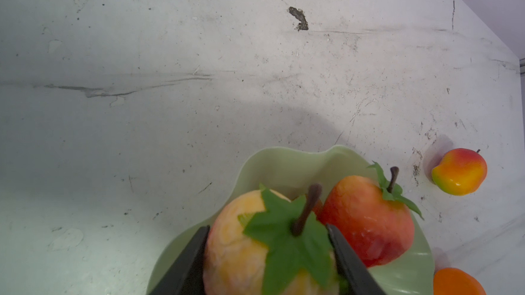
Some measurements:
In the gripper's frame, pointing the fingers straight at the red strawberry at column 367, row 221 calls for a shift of 64mm to the right and 21mm down.
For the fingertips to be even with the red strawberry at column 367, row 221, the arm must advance 26mm.
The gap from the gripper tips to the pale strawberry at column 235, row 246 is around 25mm.
